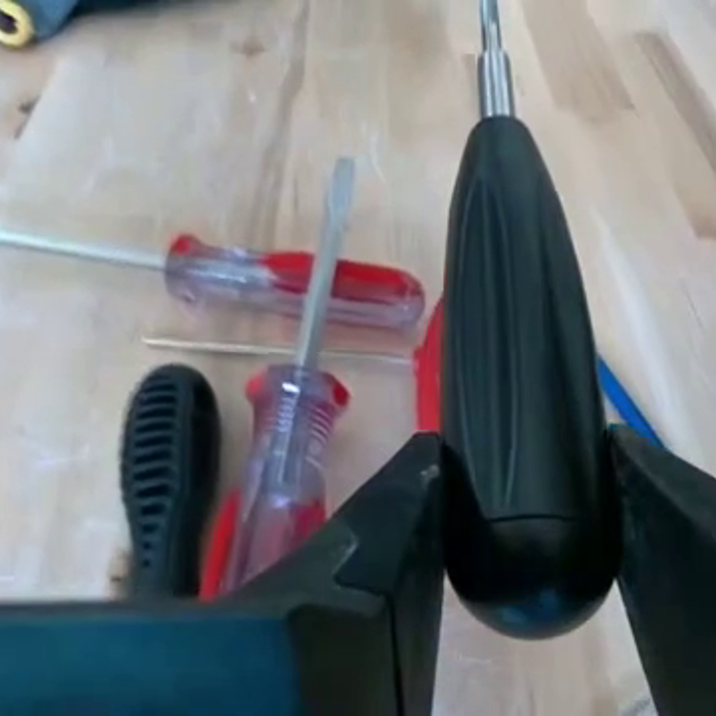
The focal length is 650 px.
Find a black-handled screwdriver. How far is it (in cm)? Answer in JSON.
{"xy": [516, 438], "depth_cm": 9.4}
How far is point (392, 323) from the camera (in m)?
0.235
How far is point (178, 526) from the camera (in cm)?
17.3
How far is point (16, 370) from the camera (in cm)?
22.4
